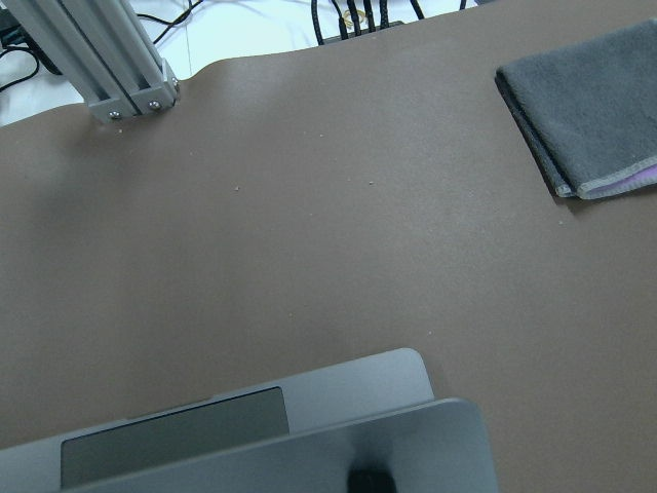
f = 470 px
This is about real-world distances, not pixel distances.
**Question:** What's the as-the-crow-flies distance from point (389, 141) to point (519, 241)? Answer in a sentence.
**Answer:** The distance is about 0.117 meters.

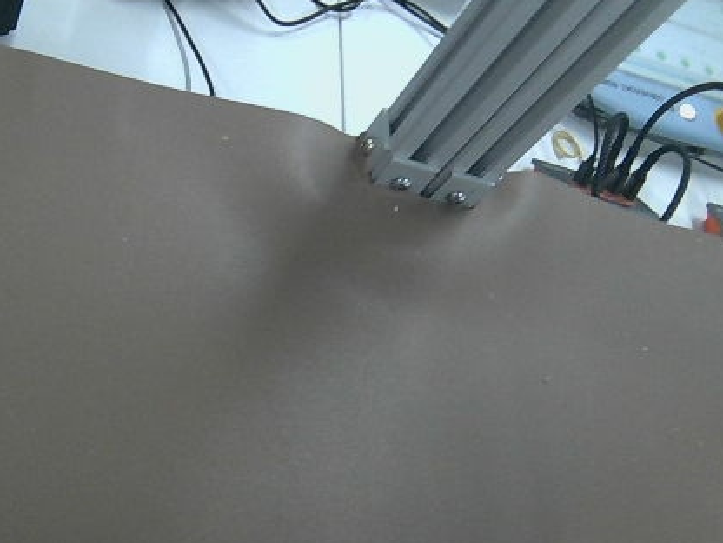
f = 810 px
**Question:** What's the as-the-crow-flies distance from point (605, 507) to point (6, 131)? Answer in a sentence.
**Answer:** The distance is about 0.326 meters.

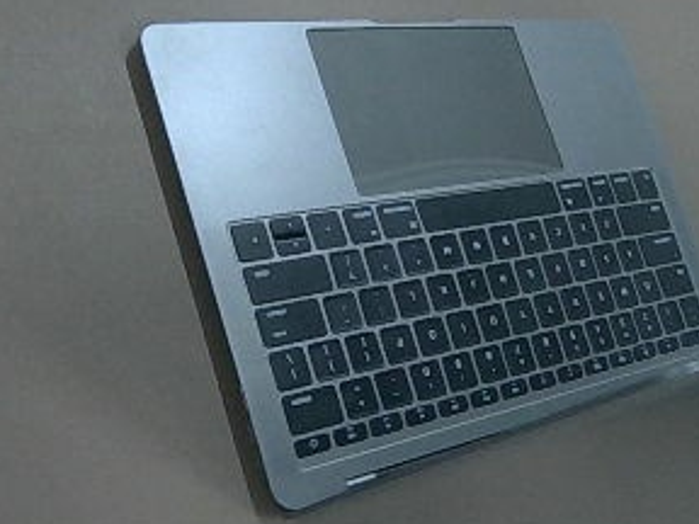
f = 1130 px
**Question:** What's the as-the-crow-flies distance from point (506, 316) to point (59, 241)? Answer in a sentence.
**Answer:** The distance is about 0.211 meters.

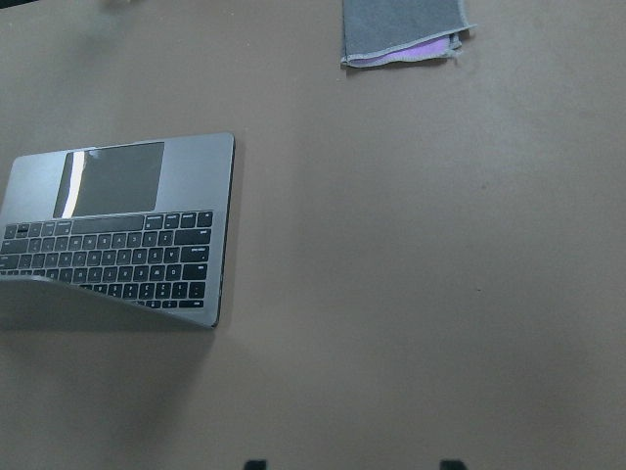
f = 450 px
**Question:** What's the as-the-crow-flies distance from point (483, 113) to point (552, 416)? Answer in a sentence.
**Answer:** The distance is about 0.271 meters.

